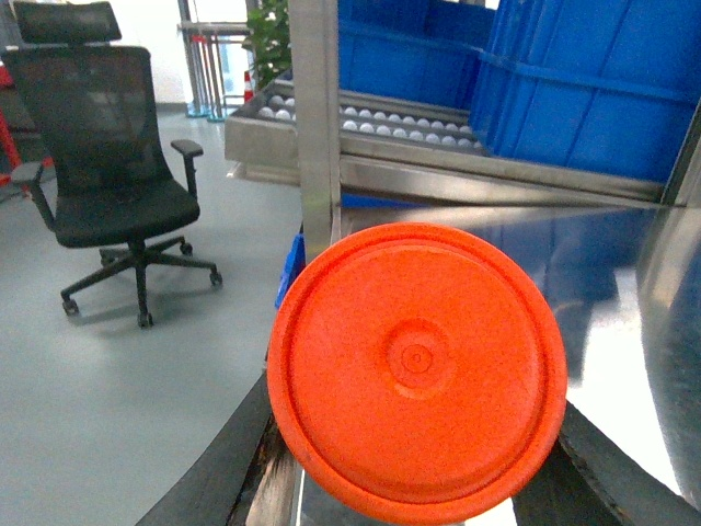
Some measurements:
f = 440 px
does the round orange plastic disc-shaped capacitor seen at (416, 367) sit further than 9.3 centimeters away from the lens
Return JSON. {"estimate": false}
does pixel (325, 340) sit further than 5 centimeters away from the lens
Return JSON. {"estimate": true}
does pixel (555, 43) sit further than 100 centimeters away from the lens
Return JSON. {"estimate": false}
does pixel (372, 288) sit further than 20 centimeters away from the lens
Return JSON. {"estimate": false}
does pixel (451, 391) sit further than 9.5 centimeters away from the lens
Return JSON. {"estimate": false}
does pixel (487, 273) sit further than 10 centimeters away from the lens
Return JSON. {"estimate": false}
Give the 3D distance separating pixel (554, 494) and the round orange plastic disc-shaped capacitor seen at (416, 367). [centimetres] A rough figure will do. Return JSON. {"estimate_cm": 3}
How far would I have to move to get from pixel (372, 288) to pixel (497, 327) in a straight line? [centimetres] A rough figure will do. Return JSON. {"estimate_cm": 2}
